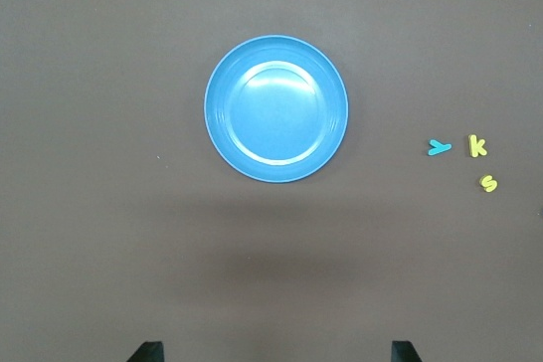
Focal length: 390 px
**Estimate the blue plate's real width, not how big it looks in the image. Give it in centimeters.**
Approx. 19.8 cm.

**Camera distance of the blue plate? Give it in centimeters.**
Approx. 54.5 cm.

